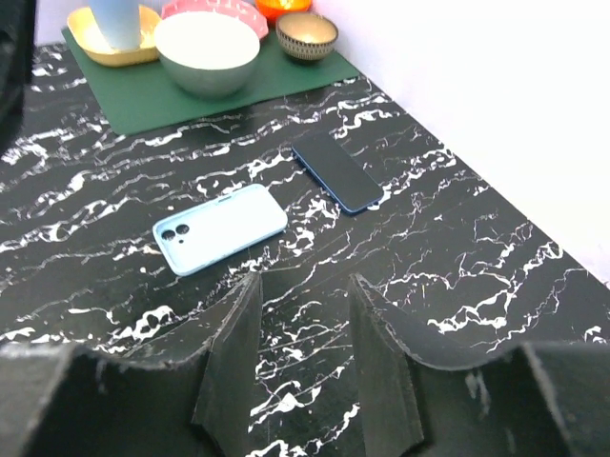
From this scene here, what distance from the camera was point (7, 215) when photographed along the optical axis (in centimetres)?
42.1

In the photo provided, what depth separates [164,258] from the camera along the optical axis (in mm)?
423

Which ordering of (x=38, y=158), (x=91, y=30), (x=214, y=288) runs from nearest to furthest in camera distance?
(x=214, y=288) < (x=38, y=158) < (x=91, y=30)

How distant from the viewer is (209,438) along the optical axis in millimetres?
71

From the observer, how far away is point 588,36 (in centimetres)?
41.7

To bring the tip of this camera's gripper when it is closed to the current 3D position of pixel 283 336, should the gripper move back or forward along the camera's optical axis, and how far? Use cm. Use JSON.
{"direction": "forward", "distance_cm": 24.5}

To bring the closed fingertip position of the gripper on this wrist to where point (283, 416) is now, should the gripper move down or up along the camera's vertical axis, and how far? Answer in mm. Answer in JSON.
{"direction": "down", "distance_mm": 154}

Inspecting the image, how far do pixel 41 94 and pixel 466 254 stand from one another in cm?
64.9

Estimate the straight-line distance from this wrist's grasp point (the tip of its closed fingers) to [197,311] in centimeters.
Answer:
27.8

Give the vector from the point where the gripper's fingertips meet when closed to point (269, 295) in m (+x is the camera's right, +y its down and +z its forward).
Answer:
(-0.042, 0.051, 0.269)

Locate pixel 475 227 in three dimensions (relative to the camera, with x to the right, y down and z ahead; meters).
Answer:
(0.238, -0.008, 0.531)

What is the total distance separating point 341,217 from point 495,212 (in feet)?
0.79

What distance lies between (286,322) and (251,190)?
0.609 feet

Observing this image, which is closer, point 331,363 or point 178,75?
point 331,363

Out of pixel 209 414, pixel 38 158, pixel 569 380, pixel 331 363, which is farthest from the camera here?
pixel 38 158

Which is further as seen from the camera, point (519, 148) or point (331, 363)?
point (519, 148)

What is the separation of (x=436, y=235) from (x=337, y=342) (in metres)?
0.21

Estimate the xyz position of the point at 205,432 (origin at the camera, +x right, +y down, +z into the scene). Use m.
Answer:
(-0.019, 0.037, 0.069)

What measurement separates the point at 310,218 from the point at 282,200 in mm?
45

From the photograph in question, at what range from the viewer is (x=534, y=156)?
1.703 ft

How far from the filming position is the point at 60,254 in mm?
405

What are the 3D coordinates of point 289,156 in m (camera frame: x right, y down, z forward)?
(-0.029, -0.112, 0.552)

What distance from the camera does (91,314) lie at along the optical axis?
37.4cm

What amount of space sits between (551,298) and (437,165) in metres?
0.25

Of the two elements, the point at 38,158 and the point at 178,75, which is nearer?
the point at 38,158

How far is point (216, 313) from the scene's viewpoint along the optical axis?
0.333 feet

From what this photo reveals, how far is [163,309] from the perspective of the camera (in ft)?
1.28
